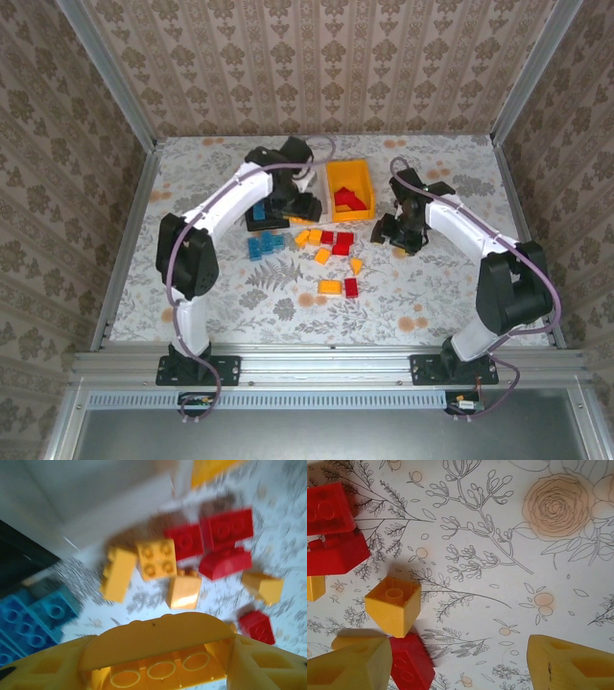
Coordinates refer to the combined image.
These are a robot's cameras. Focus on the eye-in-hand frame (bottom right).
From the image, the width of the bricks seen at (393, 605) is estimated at 4.4 cm.
